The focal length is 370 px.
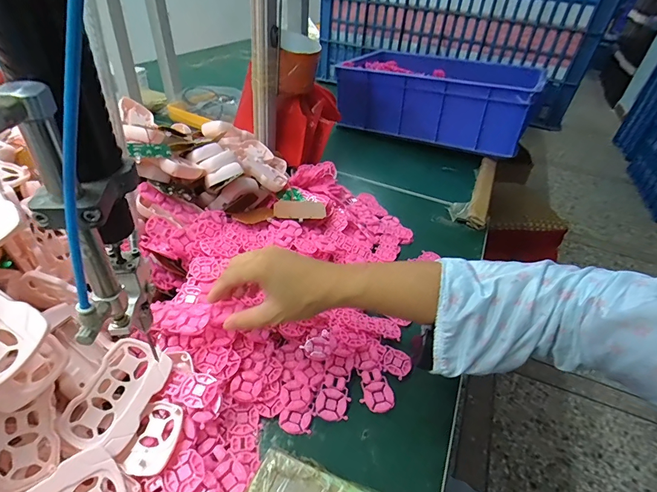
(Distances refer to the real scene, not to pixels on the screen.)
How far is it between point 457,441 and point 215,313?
98.2 centimetres

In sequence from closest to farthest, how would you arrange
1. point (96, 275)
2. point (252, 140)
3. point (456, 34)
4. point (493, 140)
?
point (96, 275), point (252, 140), point (493, 140), point (456, 34)

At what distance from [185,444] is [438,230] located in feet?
1.633

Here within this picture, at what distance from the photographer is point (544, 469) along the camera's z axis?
106.4cm

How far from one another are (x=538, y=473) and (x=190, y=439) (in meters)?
1.138

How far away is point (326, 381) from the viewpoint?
0.389 m

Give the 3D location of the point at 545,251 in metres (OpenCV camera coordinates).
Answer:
(0.648, 0.015, 1.110)

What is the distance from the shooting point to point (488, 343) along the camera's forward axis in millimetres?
324

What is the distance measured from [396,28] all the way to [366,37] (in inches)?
3.70

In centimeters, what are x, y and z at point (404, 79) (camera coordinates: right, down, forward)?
(16.3, -35.8, 80.0)

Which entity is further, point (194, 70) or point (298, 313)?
point (194, 70)

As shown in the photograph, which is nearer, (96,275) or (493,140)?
(96,275)

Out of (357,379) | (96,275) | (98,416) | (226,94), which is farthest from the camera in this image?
(226,94)

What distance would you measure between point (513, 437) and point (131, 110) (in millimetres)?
1306

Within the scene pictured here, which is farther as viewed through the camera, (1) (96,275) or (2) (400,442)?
(2) (400,442)

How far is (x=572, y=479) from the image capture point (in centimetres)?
104.7

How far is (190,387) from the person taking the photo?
1.098ft

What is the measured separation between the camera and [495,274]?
32.8 centimetres

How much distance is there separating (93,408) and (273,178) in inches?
15.01

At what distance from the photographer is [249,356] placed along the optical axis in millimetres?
392

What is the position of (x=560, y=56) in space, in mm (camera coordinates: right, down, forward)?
(577, -470, 924)

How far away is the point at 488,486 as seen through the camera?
100.8 centimetres

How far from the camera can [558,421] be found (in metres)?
1.180
